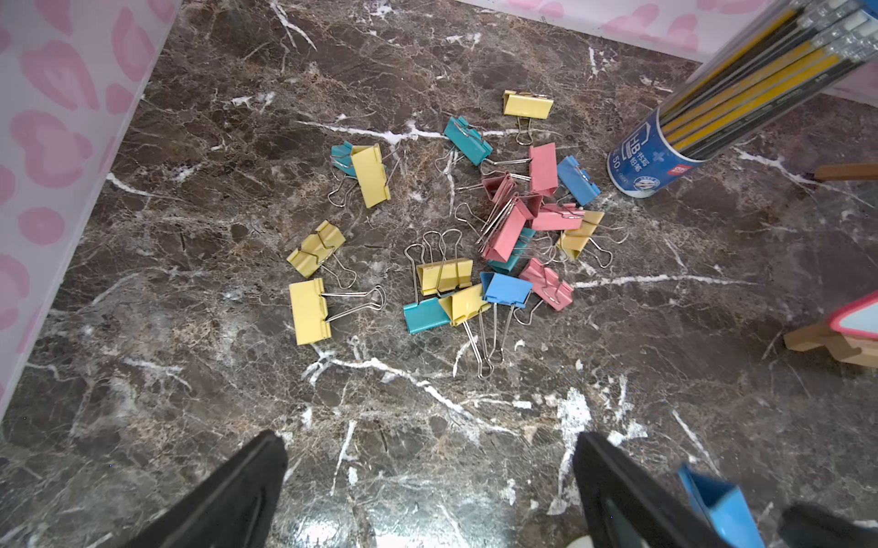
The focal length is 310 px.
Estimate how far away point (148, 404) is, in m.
0.25
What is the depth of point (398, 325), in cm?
28.9
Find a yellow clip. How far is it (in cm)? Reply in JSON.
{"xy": [367, 155], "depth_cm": 27.1}
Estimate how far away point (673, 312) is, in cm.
32.2
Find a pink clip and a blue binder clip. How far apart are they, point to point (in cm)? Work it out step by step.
Pink clip: at (556, 292), depth: about 29.8 cm
Blue binder clip: at (718, 501), depth: about 14.8 cm
Gap in the image plane: about 8.7 cm
Depth gap = 29.8 - 14.8 = 15.0 cm
Distance = sqrt(gap in the image plane^2 + depth gap^2) = sqrt(8.7^2 + 15.0^2) = 17.3 cm
